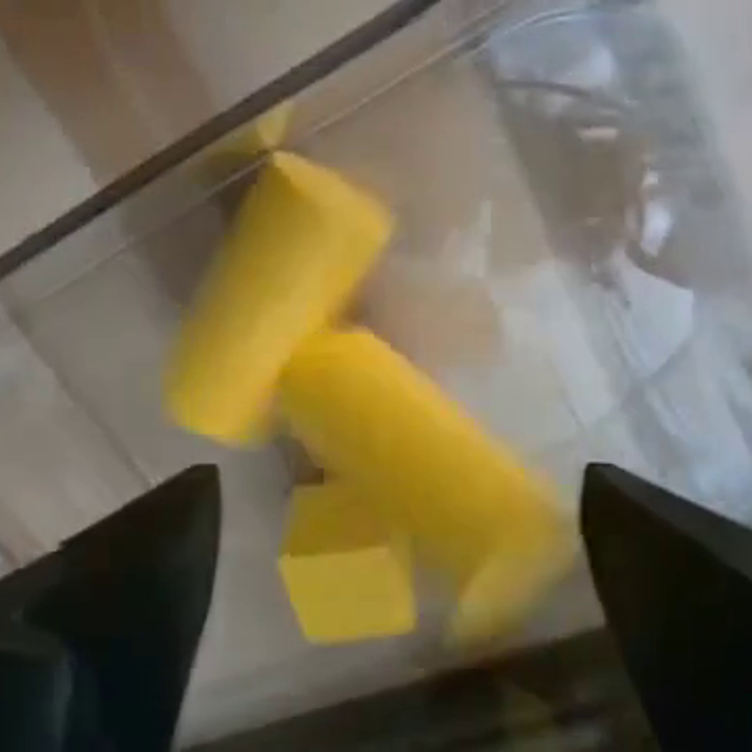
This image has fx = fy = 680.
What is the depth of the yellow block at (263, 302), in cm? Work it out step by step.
Physical size ≈ 2.7 cm
Edge pixels: (211, 270), (311, 331)
Apparent size = √((311 − 211)² + (331 − 270)²) = 117 px
Distance = focal length × physical size ÷ apparent size = 680 × 2.7 ÷ 117 = 15.7 cm
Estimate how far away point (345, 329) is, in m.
0.168
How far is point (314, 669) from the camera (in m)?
0.249
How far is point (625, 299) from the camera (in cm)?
16.8
